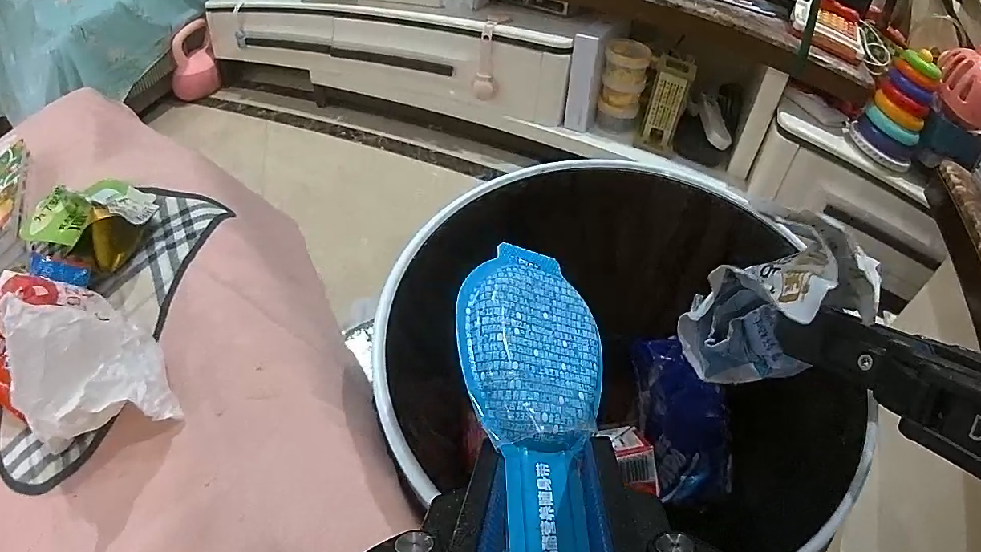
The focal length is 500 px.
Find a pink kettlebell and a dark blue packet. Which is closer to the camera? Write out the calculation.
Pink kettlebell: pixel (192, 62), depth: about 107.1 cm
Dark blue packet: pixel (682, 427), depth: about 24.7 cm
Comparison: 24.7 < 107.1
Answer: dark blue packet
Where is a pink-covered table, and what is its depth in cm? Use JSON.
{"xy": [204, 523], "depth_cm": 13.7}
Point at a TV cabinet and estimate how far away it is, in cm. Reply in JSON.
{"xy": [405, 42], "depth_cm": 91.3}
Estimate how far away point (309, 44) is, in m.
0.993
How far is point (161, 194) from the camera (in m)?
0.222
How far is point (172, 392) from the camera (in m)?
0.163
